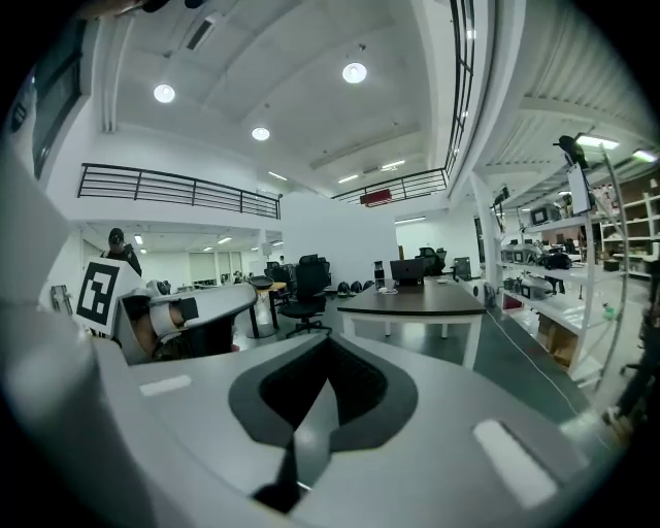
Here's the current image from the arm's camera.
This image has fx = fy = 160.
Along the optical axis, what's the offset from the point at x=298, y=276 to the point at x=357, y=219 in m?
1.65 m
I want to know how far the point at x=380, y=242 is from the point at x=457, y=185. Answer in m.
2.40 m
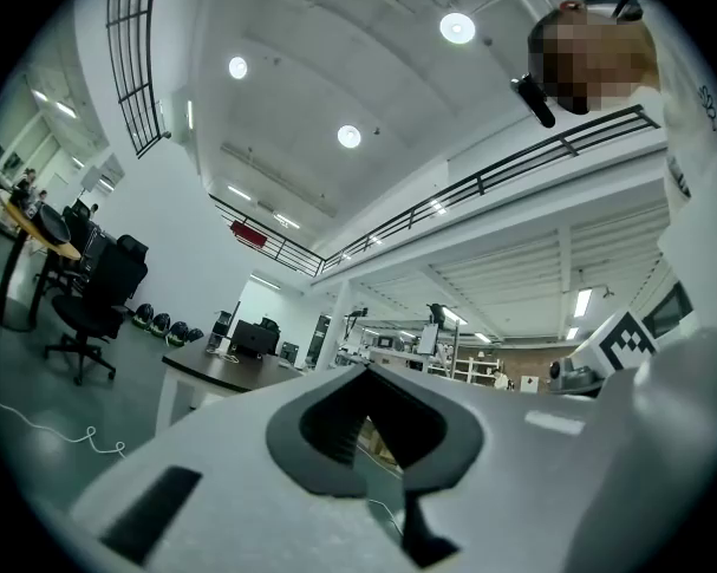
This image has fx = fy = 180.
Along the optical axis, what's the offset from the point at x=489, y=151 to the point at x=403, y=290 in m?
1.75 m
I want to know how far the point at x=203, y=213 is from the point at x=403, y=290. Answer in m.
4.54 m
